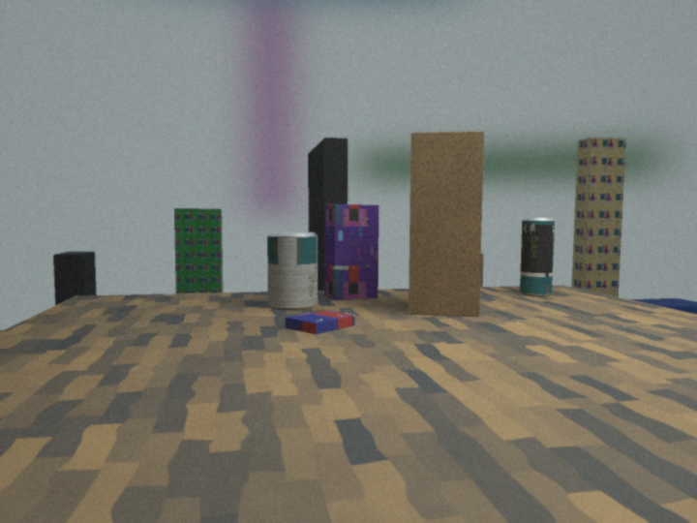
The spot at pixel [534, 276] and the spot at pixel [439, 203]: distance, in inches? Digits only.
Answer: 11.2
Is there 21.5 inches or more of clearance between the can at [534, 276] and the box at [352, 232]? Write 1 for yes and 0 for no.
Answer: 0
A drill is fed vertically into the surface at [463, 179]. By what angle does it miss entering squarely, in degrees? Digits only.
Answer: 90
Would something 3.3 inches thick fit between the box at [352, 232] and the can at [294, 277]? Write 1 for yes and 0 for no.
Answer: 0
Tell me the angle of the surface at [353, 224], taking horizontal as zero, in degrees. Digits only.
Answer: 90
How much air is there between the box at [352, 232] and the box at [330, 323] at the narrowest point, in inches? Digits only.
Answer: 6.3
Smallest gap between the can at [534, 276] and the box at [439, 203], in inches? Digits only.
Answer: 6.0
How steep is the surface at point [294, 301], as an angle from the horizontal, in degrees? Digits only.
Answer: 90
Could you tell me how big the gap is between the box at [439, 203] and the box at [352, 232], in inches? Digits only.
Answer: 3.0
